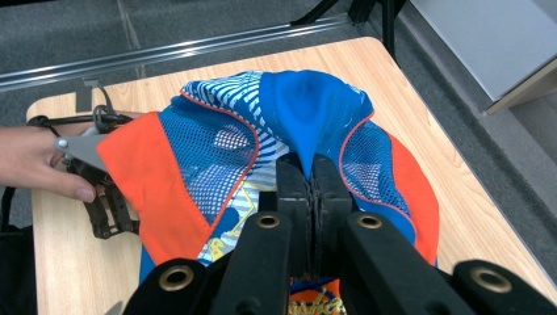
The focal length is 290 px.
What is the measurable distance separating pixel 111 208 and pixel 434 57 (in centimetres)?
159.6

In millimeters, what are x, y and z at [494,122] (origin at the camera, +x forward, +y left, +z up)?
(1305, -998, 159)

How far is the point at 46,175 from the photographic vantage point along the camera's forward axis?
10.44 inches

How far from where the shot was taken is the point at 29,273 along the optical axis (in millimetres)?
378

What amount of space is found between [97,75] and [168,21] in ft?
1.35

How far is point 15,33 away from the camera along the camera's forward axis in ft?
3.94

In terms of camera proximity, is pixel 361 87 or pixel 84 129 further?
pixel 361 87

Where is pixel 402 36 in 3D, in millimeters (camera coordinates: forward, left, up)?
(1530, -672, 653)

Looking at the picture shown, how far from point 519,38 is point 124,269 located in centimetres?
148.5

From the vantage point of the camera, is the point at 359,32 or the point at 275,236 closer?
the point at 275,236

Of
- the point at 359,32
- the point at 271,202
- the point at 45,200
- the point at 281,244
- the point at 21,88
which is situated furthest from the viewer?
the point at 359,32

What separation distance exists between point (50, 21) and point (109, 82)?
41.3cm

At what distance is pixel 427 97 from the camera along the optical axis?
1355 millimetres

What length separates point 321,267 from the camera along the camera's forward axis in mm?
82

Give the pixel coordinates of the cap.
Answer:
[309, 125]

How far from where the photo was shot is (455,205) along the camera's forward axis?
42.1 cm

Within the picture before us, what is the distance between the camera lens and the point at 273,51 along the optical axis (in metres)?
1.36

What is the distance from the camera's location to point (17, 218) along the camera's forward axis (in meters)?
0.98
